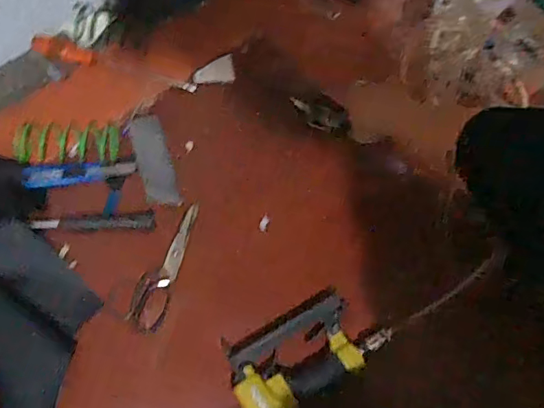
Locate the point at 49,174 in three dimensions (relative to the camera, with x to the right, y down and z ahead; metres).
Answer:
(-0.318, -0.043, 0.658)

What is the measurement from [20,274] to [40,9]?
416 millimetres

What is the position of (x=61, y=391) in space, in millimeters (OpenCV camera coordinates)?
(-272, 244, 584)

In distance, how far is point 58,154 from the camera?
66.8 centimetres

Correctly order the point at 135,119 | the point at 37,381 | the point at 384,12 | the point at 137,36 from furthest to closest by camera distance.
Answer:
the point at 384,12, the point at 137,36, the point at 135,119, the point at 37,381

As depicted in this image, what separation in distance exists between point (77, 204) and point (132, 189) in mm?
80

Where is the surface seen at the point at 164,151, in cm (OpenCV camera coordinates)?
(-16.3, -7.9, 72.1)

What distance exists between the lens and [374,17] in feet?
3.045

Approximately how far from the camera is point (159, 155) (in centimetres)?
71.0

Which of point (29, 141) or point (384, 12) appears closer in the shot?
point (29, 141)

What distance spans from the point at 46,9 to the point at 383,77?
1.752 feet

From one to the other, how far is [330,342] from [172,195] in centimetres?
29.5

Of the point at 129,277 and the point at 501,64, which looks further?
the point at 501,64

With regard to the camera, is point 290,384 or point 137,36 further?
point 137,36

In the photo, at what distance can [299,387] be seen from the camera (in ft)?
1.998

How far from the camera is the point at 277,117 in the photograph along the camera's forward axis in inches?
31.19

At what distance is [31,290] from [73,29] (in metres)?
0.428

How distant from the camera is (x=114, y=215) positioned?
672 millimetres

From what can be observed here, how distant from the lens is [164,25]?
2.769ft

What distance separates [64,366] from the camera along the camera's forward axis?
59.6cm

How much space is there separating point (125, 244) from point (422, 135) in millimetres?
464

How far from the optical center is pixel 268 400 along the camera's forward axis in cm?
59.2

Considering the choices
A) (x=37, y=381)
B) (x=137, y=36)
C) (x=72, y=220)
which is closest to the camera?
(x=37, y=381)
